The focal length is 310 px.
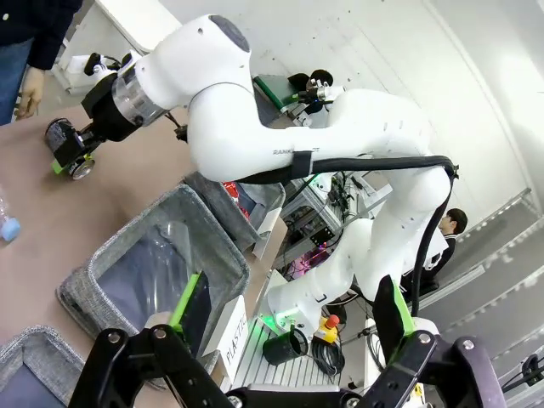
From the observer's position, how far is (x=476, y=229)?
9.966 ft

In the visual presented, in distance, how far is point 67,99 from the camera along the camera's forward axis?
5.429 feet

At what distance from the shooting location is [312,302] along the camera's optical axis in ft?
2.85

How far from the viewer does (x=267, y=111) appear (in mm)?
1751

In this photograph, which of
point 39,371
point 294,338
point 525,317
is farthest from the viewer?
point 525,317

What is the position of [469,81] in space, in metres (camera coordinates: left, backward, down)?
(-1.979, -2.454, -1.274)

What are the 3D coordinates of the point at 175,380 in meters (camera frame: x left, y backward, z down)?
(0.029, -0.081, 0.053)

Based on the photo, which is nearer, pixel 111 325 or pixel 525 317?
pixel 111 325

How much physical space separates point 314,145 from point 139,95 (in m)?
0.23

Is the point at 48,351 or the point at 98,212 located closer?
the point at 48,351

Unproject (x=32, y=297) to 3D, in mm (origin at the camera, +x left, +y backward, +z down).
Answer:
(322, -314, 119)

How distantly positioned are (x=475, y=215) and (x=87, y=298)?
374.3cm

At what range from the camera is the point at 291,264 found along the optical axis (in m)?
2.18

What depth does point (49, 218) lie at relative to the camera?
0.40 meters

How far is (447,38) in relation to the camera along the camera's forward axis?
92.65 inches

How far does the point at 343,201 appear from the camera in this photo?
90.31 inches

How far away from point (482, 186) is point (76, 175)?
3.60 metres

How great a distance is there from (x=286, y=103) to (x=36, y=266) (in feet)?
5.74

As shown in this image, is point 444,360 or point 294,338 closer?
point 444,360

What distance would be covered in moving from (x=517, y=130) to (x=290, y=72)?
2.50 metres

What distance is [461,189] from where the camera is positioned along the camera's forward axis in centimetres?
296.8

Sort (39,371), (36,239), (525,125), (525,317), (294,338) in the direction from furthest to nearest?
(525,125)
(525,317)
(294,338)
(36,239)
(39,371)

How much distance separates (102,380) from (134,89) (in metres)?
0.36
